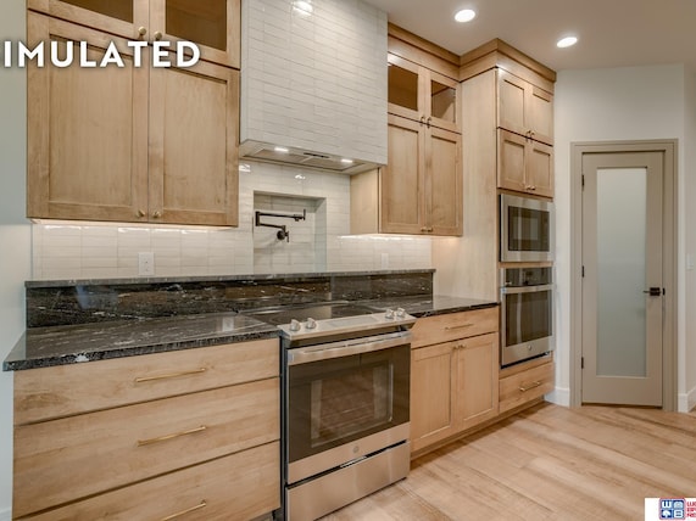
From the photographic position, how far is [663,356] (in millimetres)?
3145

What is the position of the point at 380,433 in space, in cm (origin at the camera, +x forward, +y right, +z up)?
(202, 17, -91)

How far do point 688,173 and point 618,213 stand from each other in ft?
2.03

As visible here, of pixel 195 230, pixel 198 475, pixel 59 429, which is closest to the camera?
pixel 59 429

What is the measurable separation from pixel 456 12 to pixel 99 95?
2.12 metres

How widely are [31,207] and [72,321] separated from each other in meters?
0.56

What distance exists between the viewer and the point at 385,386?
2048 mm

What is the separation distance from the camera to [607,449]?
2475 millimetres

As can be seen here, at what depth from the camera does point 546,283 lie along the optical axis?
322cm

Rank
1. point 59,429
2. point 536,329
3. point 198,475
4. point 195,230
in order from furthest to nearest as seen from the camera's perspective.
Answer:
point 536,329
point 195,230
point 198,475
point 59,429

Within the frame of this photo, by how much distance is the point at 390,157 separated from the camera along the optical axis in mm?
2612

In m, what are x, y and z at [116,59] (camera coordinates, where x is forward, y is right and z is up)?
(1.66, -1.01, 0.88)

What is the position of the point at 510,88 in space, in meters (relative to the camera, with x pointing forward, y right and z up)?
(2.92, 1.22, 1.30)

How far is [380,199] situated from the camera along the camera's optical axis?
2544mm

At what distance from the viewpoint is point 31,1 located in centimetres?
150

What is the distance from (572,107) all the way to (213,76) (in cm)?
295

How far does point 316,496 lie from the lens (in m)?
1.79

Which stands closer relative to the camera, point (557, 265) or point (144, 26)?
point (144, 26)

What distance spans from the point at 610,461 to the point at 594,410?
0.87 metres

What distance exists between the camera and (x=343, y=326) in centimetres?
183

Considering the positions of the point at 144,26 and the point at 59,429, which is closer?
the point at 59,429

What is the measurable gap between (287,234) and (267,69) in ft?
3.24

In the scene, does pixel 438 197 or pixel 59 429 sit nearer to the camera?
pixel 59 429
